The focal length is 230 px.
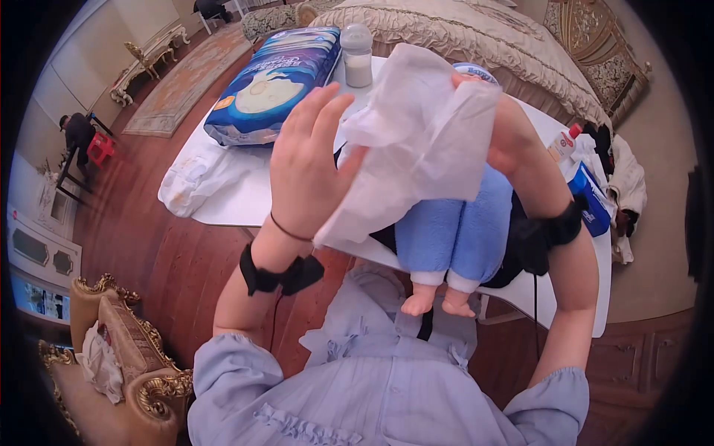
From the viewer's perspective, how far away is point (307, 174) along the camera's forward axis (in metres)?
0.188

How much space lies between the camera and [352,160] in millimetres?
225

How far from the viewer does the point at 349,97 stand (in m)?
0.193

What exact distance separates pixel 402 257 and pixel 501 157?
198 mm

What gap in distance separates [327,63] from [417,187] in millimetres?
378

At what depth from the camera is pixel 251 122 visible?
12.80 inches

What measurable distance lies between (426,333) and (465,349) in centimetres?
11.4

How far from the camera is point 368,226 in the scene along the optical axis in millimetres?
285

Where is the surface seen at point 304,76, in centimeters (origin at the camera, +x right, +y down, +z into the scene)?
(-10.0, -28.0, 35.4)

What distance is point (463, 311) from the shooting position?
0.983 feet

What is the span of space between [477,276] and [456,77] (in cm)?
25.2

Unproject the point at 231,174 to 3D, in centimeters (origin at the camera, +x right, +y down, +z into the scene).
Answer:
(-25.4, -10.0, 40.0)

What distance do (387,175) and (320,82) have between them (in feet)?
0.819

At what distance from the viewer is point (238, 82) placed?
36.7 cm

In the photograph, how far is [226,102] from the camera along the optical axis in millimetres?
345

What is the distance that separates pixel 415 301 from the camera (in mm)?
281

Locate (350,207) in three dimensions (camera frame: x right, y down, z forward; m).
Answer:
(-0.009, -0.021, 0.274)

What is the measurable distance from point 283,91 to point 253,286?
32.2cm
